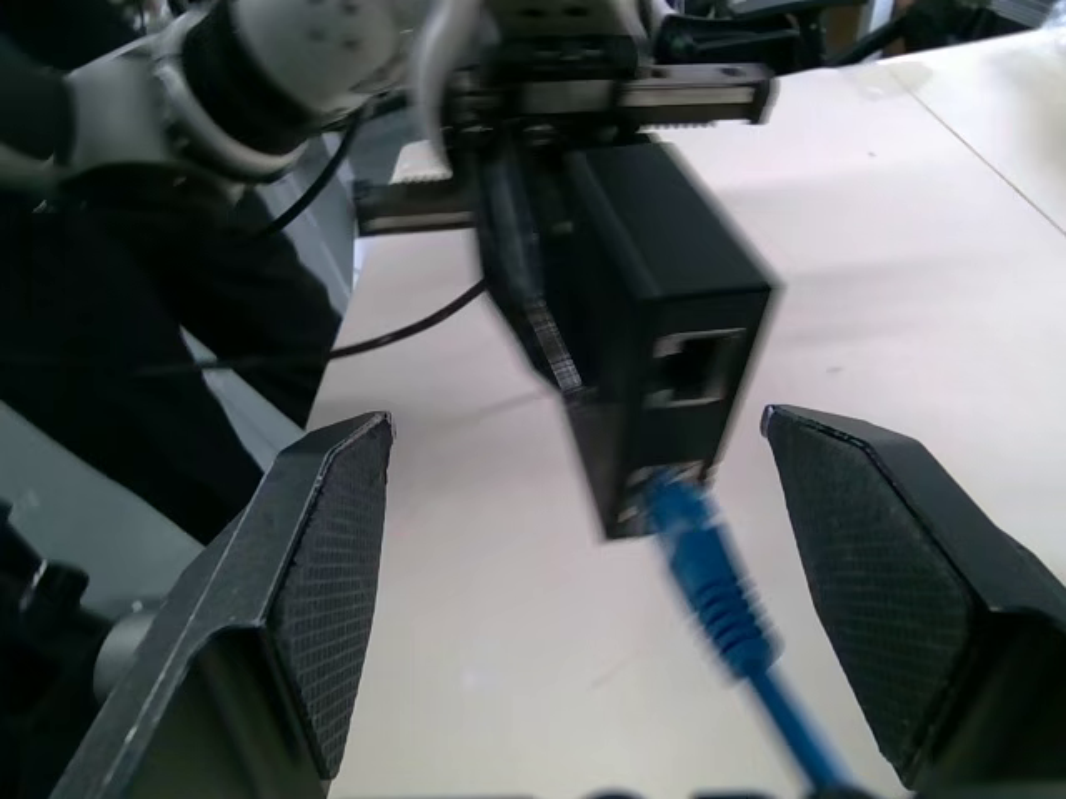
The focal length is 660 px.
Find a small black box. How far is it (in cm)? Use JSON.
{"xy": [657, 295], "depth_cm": 9.2}
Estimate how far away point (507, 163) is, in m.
0.13
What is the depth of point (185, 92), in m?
0.23
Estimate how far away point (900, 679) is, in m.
0.07
